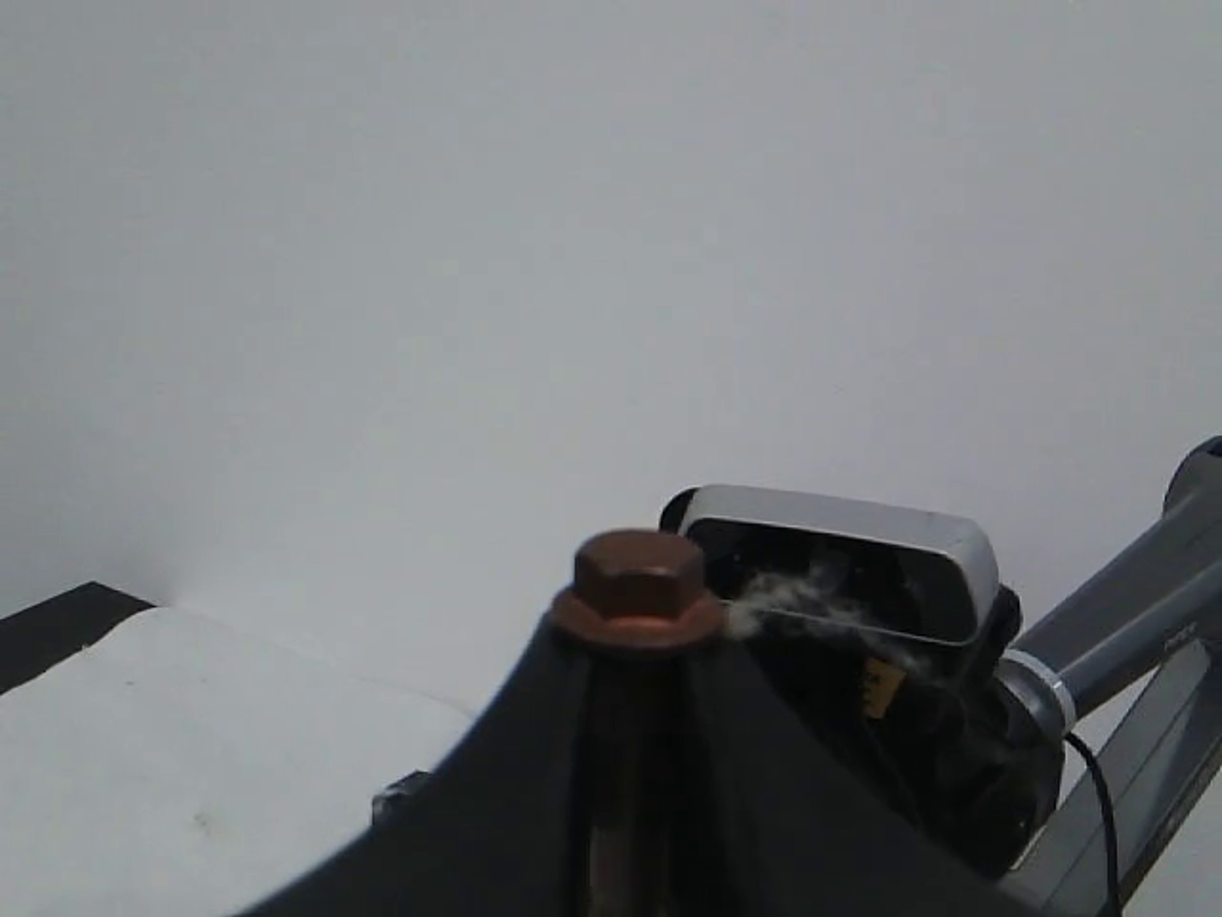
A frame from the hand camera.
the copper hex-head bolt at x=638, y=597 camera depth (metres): 0.107
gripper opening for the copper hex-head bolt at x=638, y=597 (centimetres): 1.7
